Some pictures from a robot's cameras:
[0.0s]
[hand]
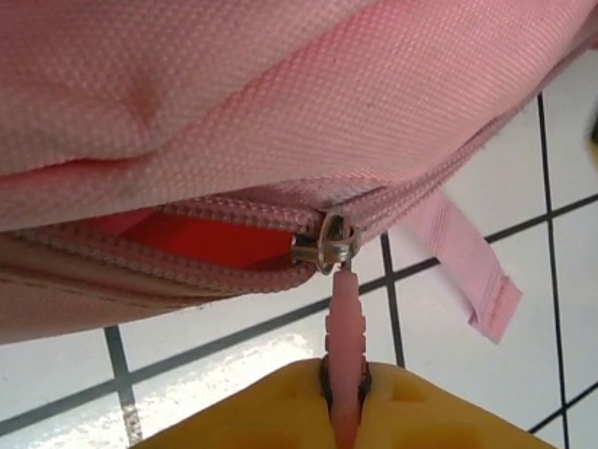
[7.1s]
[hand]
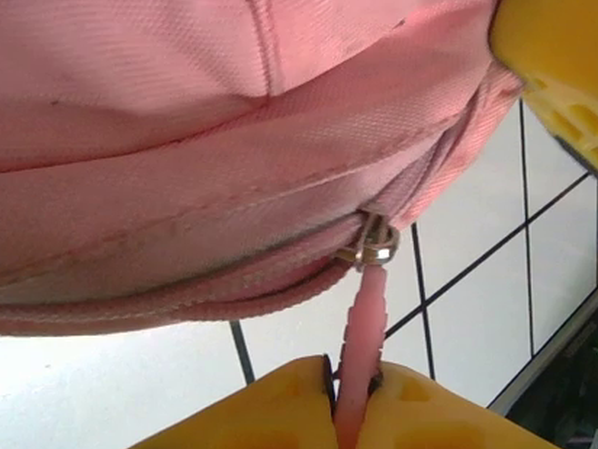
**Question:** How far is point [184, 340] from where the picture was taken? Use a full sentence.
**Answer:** From the viewpoint of this photo, point [184, 340] is 19.5 cm away.

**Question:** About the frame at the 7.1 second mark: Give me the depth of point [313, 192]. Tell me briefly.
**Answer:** The depth at point [313, 192] is 10.1 cm.

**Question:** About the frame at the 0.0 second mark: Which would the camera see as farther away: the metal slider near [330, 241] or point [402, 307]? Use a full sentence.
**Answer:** Comparing how far the metal slider near [330, 241] and point [402, 307] are from the camera, the farther is point [402, 307].

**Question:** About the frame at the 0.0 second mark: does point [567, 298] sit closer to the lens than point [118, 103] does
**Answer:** no

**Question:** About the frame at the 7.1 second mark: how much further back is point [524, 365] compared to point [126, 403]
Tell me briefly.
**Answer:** Relative to point [126, 403], point [524, 365] is further back by 18.5 cm.

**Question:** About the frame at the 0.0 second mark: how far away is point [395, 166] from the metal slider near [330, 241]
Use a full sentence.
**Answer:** Measured point to point, the metal slider near [330, 241] and point [395, 166] are 1.5 cm apart.

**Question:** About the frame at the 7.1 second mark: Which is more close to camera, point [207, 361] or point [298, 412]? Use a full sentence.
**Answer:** For point [207, 361] versus point [298, 412], closer to the camera is point [298, 412].

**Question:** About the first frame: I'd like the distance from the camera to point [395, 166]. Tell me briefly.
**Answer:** The camera is separated from point [395, 166] by 8.5 cm.

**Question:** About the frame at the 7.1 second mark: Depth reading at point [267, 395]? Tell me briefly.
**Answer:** From the lens, point [267, 395] is about 8.1 cm away.

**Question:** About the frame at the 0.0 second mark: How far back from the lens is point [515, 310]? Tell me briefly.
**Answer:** The depth of point [515, 310] is 25.9 cm.

